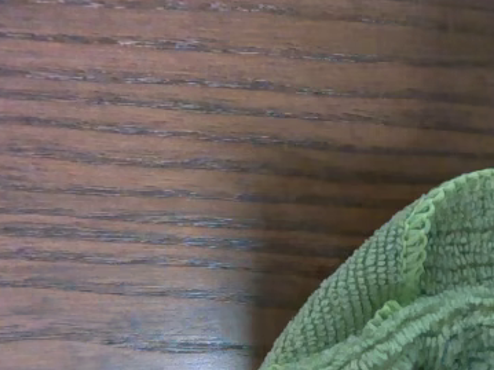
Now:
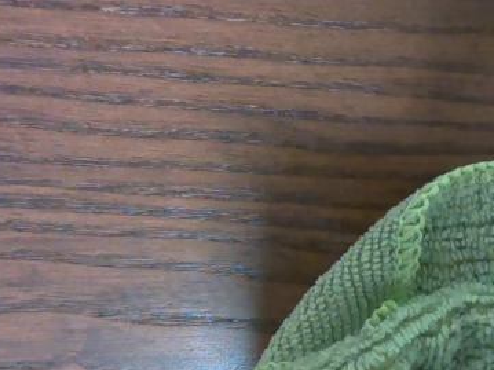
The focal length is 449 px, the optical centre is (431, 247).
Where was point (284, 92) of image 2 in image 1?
[295, 123]
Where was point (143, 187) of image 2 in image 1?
[155, 216]
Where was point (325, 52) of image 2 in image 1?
[335, 85]
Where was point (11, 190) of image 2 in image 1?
[24, 219]
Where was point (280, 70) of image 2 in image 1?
[291, 102]
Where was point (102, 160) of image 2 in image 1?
[115, 189]
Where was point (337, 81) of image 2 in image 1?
[347, 113]
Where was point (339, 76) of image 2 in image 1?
[349, 107]
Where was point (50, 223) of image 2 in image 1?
[62, 251]
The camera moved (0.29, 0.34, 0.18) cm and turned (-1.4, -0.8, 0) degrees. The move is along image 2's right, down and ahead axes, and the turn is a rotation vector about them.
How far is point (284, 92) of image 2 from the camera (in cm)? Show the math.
Same point in image 1: (295, 123)
Lens distortion: small
With the camera's turn undone = (295, 123) rotated by (1.4, 0.8, 0) degrees = (301, 112)
Disparity in y = 112 - 92 = 20 px
Pixels from centre = 112 - 247 = -135 px
Depth = (focal length * move down - pixels from centre * move ahead) / disparity = (449 * 0.34 - (-135) * 0.18) / 20 = (152.66 - (-24.3)) / 20 = 176.96 / 20 = 8.8 cm
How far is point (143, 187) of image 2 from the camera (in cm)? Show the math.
Same point in image 1: (155, 216)
Lens distortion: small
With the camera's turn undone = (155, 216) rotated by (1.4, 0.8, 0) degrees = (163, 205)
Disparity in x = 163 - 143 = 20 px
Pixels from centre = 163 - 431 = -268 px
Depth = (focal length * move right - pixels from centre * move ahead) / disparity = (449 * 0.29 - (-268) * 0.18) / 20 = (130.21 - (-48.24)) / 20 = 178.45 / 20 = 8.9 cm
